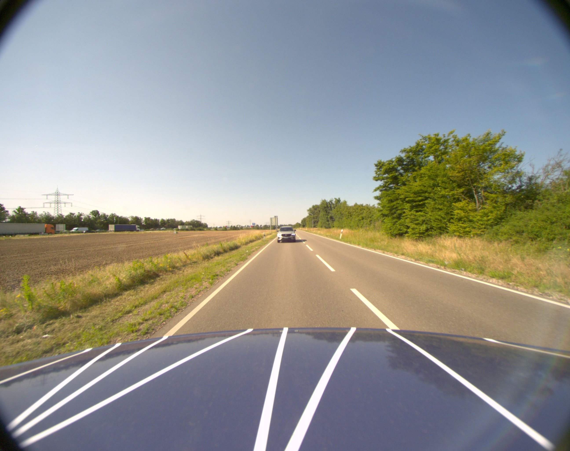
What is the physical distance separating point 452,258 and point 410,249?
336 centimetres

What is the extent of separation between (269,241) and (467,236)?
17438mm

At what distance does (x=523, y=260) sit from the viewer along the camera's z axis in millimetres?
6092

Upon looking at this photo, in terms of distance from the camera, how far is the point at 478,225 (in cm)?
963

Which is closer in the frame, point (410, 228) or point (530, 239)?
point (530, 239)

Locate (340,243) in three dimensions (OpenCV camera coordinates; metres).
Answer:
(5.03, 1.42, 18.68)

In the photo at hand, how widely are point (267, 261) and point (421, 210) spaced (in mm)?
10387

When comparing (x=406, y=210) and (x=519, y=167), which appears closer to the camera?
(x=519, y=167)

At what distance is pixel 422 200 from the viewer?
12.5 metres

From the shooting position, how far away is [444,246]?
35.3 feet

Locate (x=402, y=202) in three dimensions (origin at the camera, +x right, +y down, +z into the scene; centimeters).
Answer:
(892, -193, 1527)

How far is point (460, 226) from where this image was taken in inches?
401

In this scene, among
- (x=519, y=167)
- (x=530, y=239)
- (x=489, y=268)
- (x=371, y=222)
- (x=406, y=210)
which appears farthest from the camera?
(x=371, y=222)

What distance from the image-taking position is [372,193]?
17.6m

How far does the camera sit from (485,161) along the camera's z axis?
373 inches

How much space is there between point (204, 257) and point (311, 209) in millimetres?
60141

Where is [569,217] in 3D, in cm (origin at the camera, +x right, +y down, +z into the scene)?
(945, -35, 667)

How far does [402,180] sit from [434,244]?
19.1 feet

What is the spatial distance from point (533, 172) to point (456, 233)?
4.35 meters

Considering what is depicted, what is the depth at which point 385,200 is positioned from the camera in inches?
674

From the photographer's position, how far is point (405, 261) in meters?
9.13

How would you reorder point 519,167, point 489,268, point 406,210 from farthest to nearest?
1. point 406,210
2. point 519,167
3. point 489,268

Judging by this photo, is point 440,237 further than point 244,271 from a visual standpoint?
Yes
